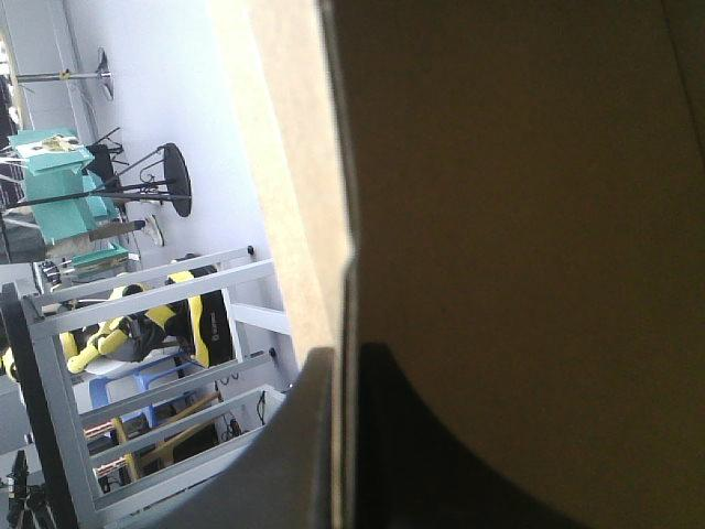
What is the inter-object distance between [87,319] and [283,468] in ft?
6.131

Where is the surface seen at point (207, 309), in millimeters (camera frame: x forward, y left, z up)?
(3526, 903, -467)

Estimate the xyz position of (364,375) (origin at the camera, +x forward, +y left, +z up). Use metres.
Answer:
(0.100, -0.003, -0.025)

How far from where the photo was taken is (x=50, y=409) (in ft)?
5.139

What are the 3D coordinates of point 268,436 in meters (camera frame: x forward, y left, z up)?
(0.079, 0.011, -0.029)

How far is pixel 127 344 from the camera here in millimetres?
3792

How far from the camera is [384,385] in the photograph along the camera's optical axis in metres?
0.094

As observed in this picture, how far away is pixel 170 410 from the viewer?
4.070 metres

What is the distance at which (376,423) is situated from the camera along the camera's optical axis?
3.31 inches

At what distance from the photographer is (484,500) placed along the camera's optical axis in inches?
2.47

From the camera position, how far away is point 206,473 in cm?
205.8

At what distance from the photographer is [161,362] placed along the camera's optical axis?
4.109 m

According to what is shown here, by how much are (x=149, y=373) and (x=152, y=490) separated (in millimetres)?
2302

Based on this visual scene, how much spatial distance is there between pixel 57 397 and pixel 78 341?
249.6 centimetres

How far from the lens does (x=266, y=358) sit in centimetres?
339.2

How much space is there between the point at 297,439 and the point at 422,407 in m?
0.021
